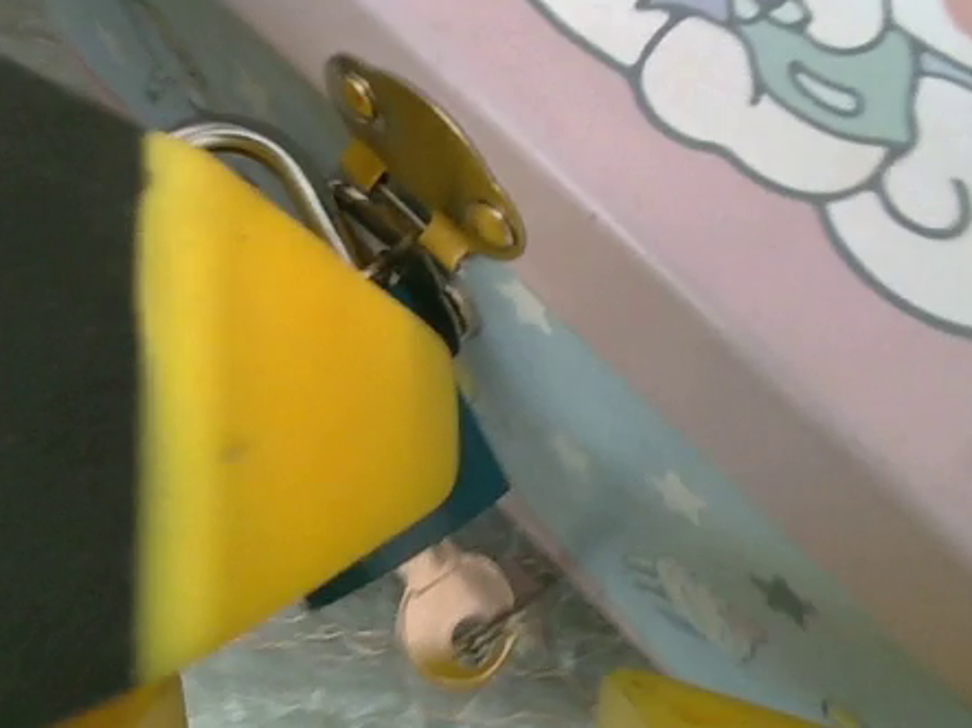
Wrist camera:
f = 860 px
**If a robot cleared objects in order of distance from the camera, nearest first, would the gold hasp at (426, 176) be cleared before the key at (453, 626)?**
yes

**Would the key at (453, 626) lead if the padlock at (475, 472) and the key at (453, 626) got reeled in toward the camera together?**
no

